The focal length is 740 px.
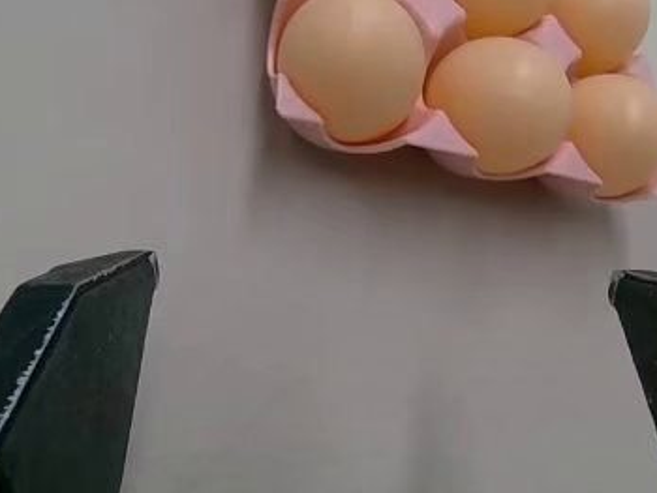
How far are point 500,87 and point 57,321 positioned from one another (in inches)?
6.04

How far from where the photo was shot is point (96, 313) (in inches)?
3.14

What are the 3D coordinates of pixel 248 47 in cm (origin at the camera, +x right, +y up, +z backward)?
(-2.4, 6.0, -22.0)

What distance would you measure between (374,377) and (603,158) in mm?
97

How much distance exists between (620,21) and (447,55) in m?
0.065

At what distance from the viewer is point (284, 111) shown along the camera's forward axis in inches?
7.07

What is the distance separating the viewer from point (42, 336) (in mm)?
68

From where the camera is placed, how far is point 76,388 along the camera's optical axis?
0.238 ft

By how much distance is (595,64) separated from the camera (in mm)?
236

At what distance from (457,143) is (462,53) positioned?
1.17 inches

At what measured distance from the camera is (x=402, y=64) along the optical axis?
0.601 ft

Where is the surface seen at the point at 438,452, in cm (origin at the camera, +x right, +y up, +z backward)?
(2.6, -4.8, -17.4)

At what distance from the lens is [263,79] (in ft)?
0.709

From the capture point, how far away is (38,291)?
0.075 metres

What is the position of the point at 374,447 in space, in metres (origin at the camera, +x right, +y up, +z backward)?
(0.010, -0.045, -0.168)

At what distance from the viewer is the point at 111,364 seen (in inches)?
3.35
